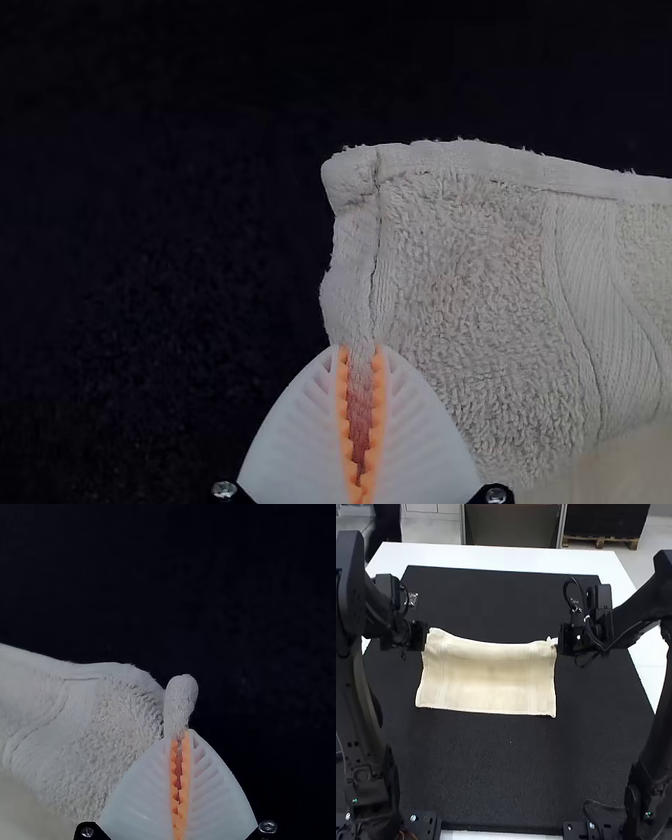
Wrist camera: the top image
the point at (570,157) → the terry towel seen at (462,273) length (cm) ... 10.9
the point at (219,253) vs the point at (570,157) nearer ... point at (219,253)
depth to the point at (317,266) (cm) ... 20.5
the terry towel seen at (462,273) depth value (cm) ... 15.8
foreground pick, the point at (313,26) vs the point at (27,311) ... point at (27,311)
